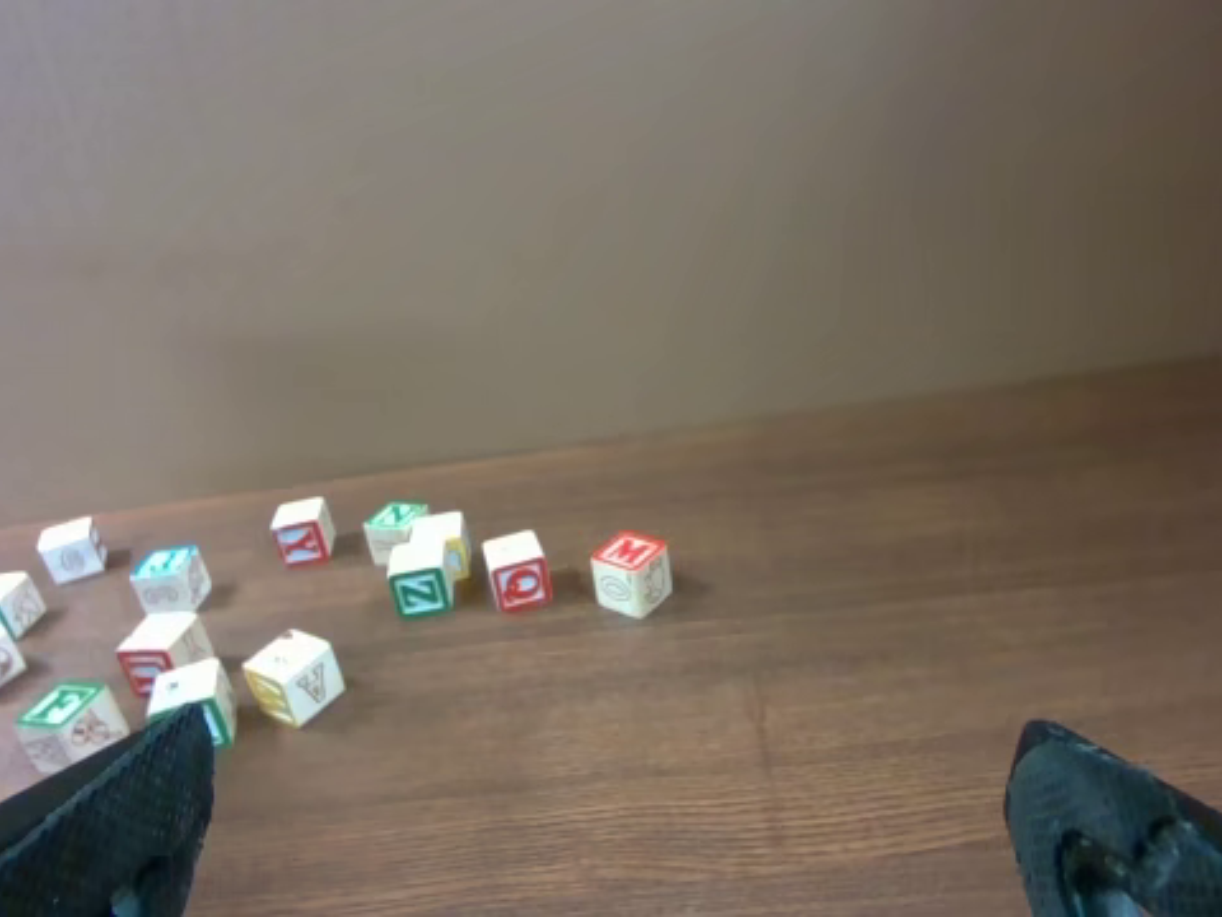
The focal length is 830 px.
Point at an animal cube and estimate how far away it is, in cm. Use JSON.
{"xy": [294, 673], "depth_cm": 38.1}
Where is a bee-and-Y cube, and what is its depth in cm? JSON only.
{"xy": [3, 602], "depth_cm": 48.5}
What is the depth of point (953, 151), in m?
0.565
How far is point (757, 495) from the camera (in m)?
0.531
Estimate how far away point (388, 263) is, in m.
0.579
